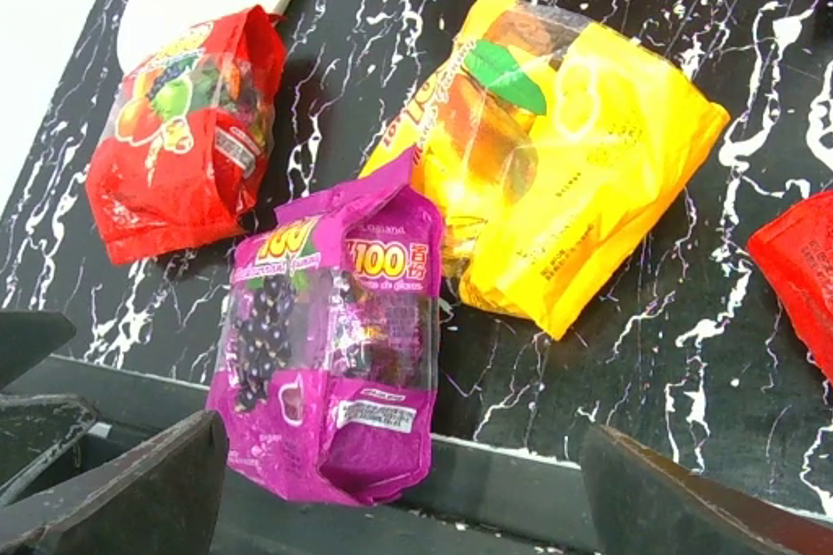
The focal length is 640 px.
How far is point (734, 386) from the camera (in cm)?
30.0
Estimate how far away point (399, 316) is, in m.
0.319
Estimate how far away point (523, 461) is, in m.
0.336
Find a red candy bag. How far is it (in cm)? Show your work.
Location: (179, 160)
Endpoints: (154, 254), (217, 20)
Size in pixels = √((217 - 154)² + (254 - 20)²) = 242 px
Real size ≈ 17.9 cm
Depth = focal length × real size / size in pixels = 640 × 17.9 / 242 = 47.3 cm
